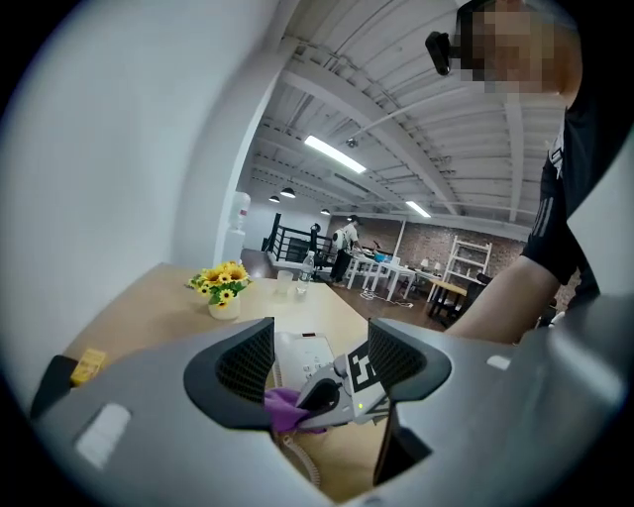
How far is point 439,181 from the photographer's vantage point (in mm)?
2468

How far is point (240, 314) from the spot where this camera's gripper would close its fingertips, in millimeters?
494

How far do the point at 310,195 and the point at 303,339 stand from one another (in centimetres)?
565.4

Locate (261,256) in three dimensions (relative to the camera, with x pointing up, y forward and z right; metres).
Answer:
(-0.210, 4.307, -1.712)

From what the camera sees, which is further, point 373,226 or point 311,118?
point 373,226

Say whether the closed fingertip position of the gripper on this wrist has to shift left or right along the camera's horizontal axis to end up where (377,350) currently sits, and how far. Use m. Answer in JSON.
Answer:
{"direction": "right", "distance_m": 0.028}

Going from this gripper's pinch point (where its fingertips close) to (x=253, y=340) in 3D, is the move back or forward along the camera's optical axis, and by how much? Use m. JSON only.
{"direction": "back", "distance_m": 0.047}

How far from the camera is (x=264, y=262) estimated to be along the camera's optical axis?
385.2cm

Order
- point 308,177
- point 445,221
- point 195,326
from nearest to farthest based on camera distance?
point 195,326
point 445,221
point 308,177

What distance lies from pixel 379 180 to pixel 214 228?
4264mm

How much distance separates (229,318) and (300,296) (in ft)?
1.29

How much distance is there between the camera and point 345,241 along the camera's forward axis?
3310 millimetres

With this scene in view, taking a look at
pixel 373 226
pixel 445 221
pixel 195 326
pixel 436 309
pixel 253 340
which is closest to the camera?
pixel 253 340

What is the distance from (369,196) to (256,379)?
5889mm

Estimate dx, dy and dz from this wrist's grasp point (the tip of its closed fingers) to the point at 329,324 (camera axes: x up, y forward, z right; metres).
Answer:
(-0.253, 0.465, 0.038)

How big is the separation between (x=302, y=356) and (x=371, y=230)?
19.998 ft

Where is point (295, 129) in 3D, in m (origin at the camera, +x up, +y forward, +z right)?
(2.527, 2.601, -0.469)

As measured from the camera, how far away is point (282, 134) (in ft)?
9.36

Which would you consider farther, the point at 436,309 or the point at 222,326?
the point at 436,309

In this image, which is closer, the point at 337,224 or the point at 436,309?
the point at 436,309

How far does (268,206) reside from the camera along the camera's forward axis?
212.90 inches

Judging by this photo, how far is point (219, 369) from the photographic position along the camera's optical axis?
3.9 centimetres

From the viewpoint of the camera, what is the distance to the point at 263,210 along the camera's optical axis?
5395mm

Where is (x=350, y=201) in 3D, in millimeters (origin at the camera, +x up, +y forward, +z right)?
(1847, 5457, 1216)

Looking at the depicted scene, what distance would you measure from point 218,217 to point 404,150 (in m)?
2.59

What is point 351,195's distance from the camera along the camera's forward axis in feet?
17.77

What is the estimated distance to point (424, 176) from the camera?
2353 mm
